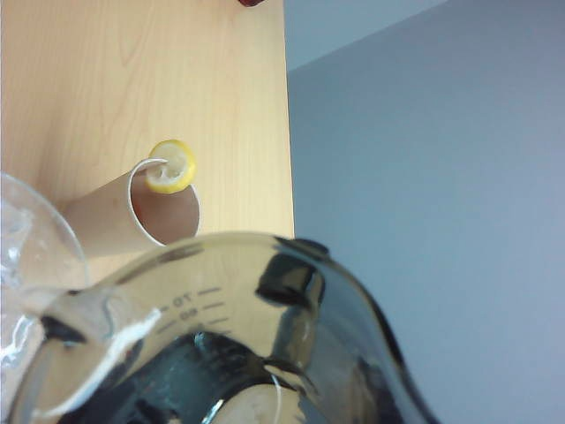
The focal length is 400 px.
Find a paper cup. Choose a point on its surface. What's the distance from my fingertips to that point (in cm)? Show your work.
Where the fingertips would meet: at (250, 367), depth ≈ 9.6 cm
Paper cup: at (122, 218), depth ≈ 28.7 cm
Ahead = object depth - fingertip depth = 28.7 - 9.6 = 19.1 cm
Right of the fingertips ≈ -10.9 cm
Down from the fingertips ≈ -3.1 cm
Total distance = √(ahead² + right² + down²) = √(19.1² + (-10.9)² + (-3.1)²) = 22.2 cm
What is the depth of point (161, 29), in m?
0.512
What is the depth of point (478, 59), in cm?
171.0
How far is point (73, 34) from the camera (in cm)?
38.8
